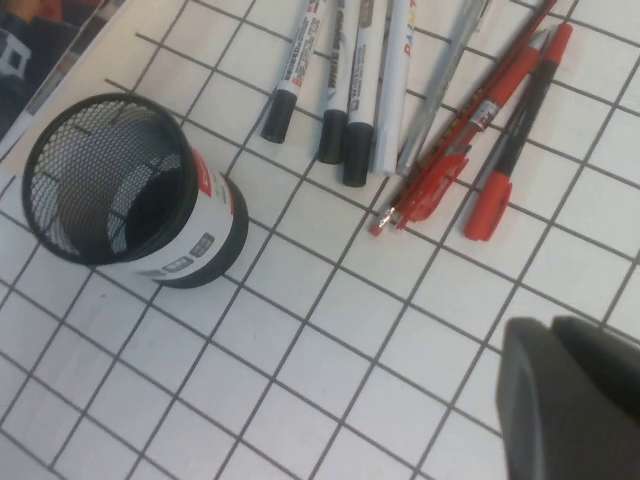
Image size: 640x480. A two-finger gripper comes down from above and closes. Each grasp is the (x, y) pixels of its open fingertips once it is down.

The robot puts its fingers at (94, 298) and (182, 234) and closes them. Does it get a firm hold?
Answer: No

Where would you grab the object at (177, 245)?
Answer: [[125, 321], [150, 213]]

